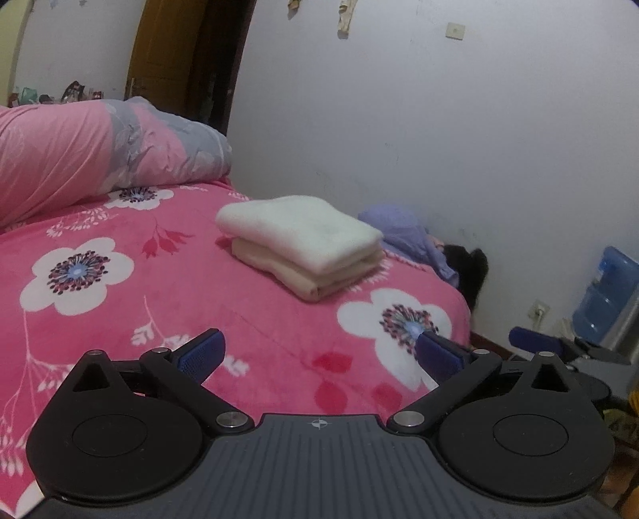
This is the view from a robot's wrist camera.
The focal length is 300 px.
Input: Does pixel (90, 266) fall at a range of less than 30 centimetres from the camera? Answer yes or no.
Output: No.
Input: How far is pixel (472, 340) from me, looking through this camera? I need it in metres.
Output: 1.316 metres.
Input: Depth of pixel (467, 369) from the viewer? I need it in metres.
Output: 0.082 metres.
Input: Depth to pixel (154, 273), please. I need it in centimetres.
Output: 49.1 centimetres.
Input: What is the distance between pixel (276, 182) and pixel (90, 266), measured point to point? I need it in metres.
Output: 1.465 metres.
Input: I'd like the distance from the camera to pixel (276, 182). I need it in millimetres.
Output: 1809 millimetres.
